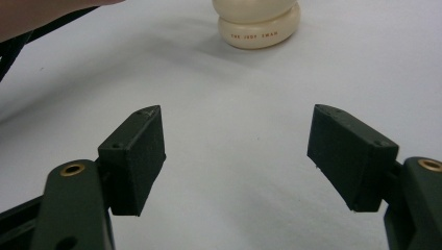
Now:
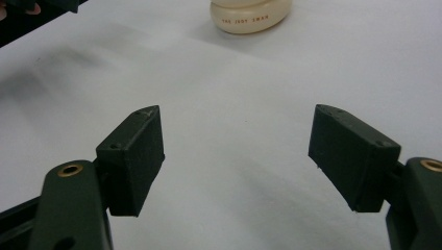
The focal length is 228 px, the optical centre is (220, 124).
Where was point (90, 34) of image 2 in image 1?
[95, 45]
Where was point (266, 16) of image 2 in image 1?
[275, 32]
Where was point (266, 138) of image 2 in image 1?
[278, 155]
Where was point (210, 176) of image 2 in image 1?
[222, 194]
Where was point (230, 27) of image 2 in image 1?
[239, 42]
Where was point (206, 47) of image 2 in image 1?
[214, 61]
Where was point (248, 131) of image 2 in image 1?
[260, 148]
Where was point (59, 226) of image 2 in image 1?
on the gripper
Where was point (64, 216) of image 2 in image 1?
on the gripper
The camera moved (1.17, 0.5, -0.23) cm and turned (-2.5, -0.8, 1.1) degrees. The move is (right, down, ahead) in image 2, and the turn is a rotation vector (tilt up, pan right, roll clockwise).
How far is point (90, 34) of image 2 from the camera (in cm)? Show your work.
Match in image 1: (95, 45)
Lens distortion: small
Corrected for the turn = (95, 45) rotated by (2.5, 0.8, -1.1) degrees = (96, 37)
Shift in x = 96 - 90 = 6 px, too small to triangulate
Estimated depth ≈ 38.5 cm
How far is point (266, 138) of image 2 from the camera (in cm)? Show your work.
Match in image 1: (278, 155)
Lens distortion: small
Corrected for the turn = (278, 155) rotated by (2.5, 0.8, -1.1) degrees = (282, 144)
Shift in x = 282 - 266 = 16 px
Pixels from centre = 282 - 220 = 62 px
Depth = (focal length * move right - pixels from centre * move ahead) / shift = (228 * 1.17 - 62 * (-0.23)) / 16 = (266.76 - (-14.26)) / 16 = 281.02 / 16 = 17.6 cm
